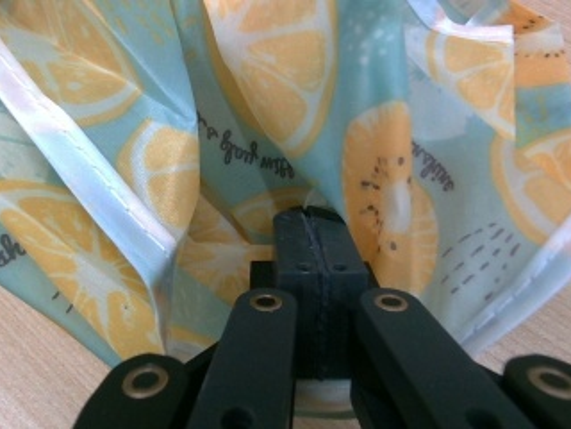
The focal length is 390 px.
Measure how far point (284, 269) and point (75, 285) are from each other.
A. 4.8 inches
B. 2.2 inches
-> B
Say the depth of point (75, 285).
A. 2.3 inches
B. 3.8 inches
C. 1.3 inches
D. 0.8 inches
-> B
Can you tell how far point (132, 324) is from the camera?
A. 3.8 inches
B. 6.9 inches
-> A
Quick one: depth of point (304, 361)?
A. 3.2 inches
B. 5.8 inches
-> A
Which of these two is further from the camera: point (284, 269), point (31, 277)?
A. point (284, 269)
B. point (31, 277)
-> B
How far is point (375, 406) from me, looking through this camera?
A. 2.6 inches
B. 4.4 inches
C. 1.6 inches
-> A
